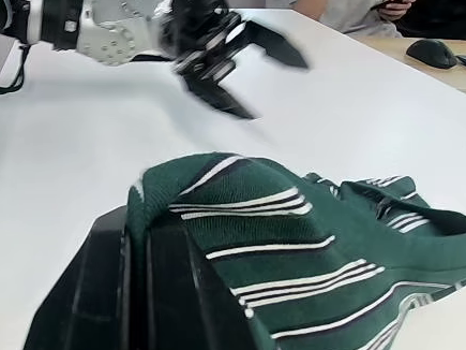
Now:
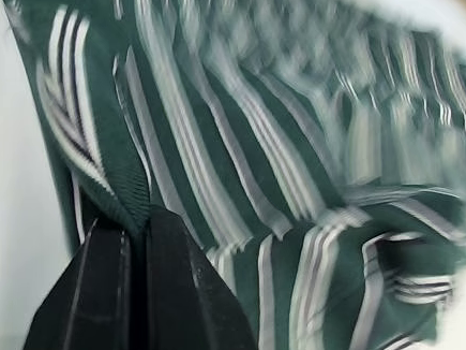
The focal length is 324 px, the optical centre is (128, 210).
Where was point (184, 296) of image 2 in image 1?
on the gripper
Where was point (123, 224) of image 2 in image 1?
on the gripper
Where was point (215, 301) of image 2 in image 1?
on the gripper
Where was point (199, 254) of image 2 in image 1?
on the gripper
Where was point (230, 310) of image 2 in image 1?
on the gripper
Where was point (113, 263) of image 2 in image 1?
on the gripper
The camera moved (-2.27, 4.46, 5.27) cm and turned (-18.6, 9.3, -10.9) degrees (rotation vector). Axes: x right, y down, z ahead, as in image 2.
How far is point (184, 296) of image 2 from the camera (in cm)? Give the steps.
In image 1: it moves with the camera, so can't triangulate
Depth by eye ≈ 6.0 cm
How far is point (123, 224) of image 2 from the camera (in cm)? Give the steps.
In image 1: it moves with the camera, so can't triangulate
Depth by eye ≈ 7.6 cm
